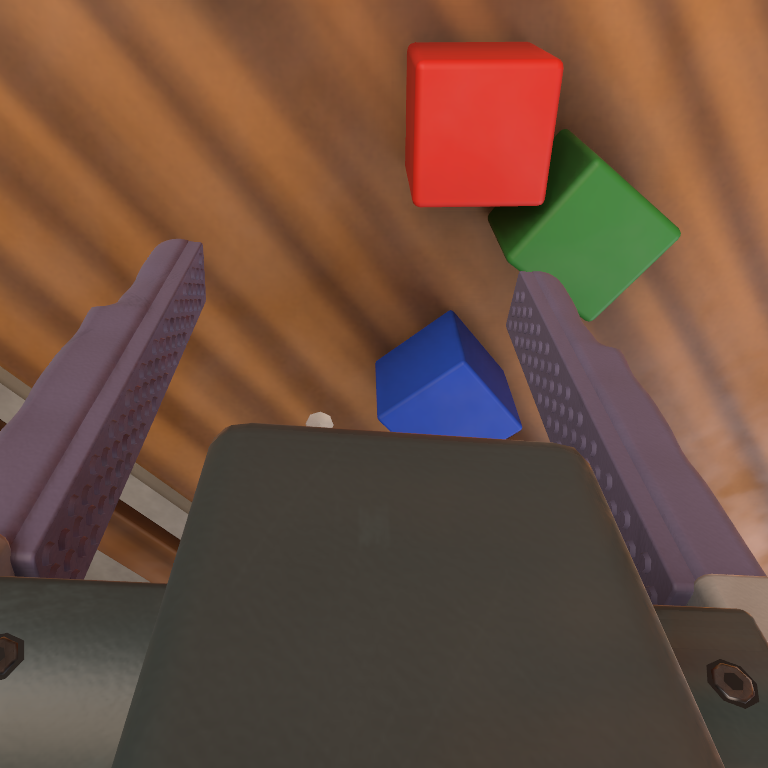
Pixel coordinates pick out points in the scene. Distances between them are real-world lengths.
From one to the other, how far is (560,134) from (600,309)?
0.247 feet

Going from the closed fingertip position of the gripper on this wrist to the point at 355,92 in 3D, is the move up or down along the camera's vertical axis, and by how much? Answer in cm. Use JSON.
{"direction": "up", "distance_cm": 9.3}

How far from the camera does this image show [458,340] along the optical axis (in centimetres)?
29.1

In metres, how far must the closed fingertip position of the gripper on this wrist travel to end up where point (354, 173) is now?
0.129

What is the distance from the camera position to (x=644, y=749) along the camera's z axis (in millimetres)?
32

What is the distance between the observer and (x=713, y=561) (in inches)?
3.40

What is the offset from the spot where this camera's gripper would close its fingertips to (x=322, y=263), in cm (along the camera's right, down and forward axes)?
(-2.3, -3.1, 13.4)

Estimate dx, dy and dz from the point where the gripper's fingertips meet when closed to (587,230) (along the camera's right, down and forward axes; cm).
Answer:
(8.4, -3.3, 7.6)

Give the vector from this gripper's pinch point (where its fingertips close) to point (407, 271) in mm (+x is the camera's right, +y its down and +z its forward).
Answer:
(17, -28, 138)

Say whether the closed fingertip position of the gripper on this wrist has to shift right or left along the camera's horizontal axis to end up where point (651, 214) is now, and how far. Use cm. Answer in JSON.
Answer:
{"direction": "right", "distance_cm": 10.7}

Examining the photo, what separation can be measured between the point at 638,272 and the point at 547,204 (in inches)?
1.87

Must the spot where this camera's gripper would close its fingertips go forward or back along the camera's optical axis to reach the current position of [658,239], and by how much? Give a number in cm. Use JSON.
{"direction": "forward", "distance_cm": 7.9}

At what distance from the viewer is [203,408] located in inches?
13.65

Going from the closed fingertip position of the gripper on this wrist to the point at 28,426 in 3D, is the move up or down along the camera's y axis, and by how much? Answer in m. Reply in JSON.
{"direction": "down", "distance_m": 0.032}

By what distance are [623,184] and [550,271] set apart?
0.041 metres

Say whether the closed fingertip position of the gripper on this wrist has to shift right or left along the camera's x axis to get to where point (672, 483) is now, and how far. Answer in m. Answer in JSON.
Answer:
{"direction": "right", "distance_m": 0.051}

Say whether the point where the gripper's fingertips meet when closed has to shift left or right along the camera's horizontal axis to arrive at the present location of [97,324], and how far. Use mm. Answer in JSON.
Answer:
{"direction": "left", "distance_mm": 48}

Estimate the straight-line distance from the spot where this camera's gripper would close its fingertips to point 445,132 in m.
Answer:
0.086

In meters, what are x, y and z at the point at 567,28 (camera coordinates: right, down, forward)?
(0.072, -0.139, 0.248)

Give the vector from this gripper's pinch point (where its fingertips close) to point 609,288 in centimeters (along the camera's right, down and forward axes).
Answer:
(9.8, -1.3, 9.0)
